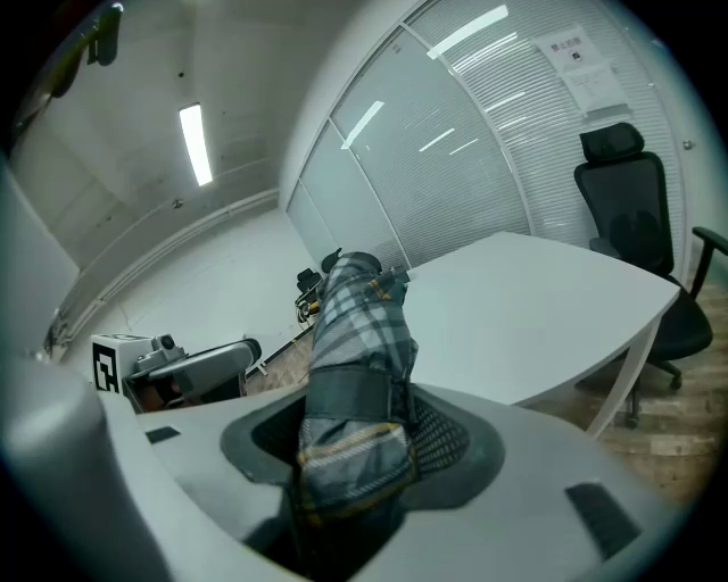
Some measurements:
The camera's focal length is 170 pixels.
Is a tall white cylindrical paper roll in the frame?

Nope.

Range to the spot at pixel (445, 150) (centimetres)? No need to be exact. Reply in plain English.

Looks like 86 cm.

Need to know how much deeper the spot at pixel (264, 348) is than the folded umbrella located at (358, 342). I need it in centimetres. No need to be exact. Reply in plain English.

Estimated 276 cm.

